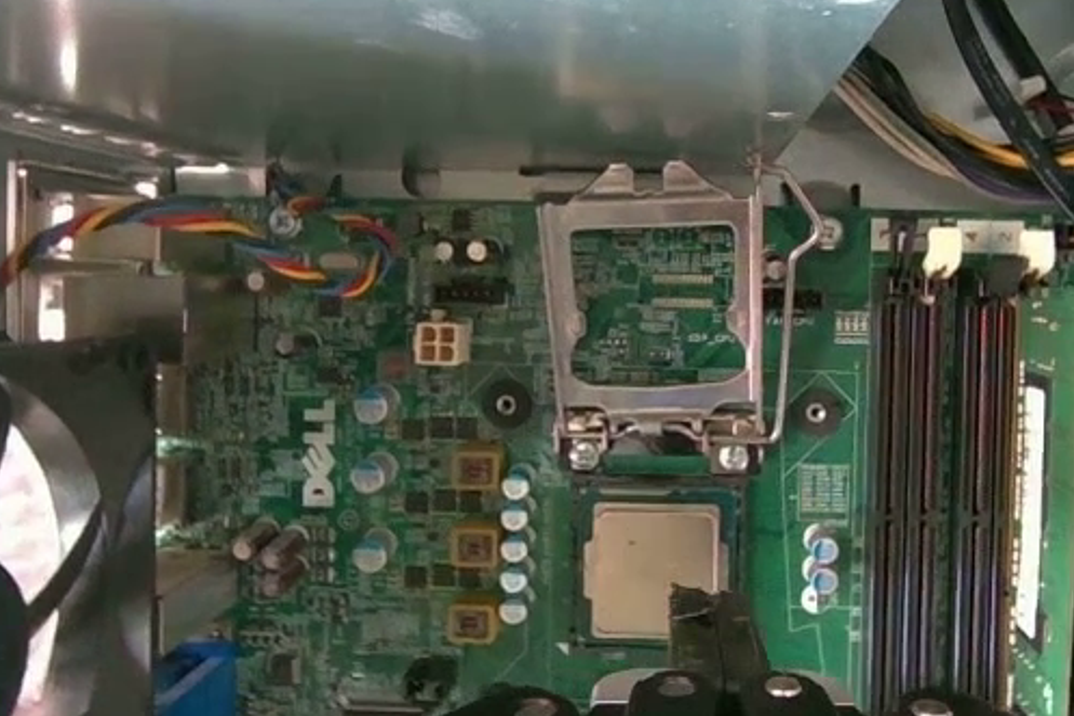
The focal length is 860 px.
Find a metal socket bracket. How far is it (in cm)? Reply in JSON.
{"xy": [718, 414], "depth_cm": 20.7}
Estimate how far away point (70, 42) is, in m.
0.10
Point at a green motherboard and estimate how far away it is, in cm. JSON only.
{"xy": [454, 565], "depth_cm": 20.9}
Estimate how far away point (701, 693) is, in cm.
10.1
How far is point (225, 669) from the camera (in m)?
0.21
